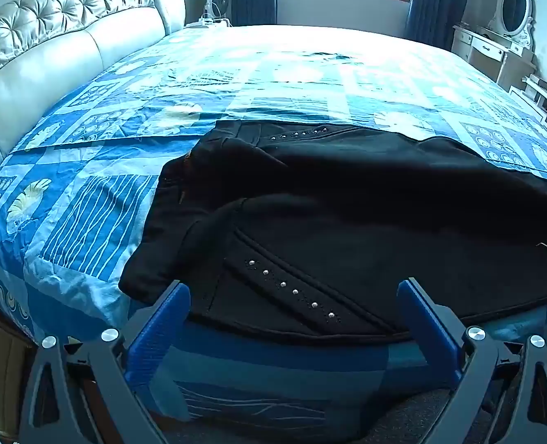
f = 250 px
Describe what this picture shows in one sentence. A two-fingered gripper is in front of a bed with a blue patterned cover, on which a black garment with a row of shiny studs is lying, in a bedroom with dark blue curtains.
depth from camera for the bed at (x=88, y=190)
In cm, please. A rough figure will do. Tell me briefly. Approximately 30 centimetres.
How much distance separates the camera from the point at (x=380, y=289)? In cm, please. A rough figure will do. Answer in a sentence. I'd estimate 19 centimetres.
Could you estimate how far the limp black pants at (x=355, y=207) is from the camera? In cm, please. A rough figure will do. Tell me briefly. Maybe 24 centimetres.
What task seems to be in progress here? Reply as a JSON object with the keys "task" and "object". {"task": "handling or folding clothing on a bed", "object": "black garment"}
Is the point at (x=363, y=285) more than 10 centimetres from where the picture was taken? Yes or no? Yes
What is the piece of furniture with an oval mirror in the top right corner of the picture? It is a white dressing table.
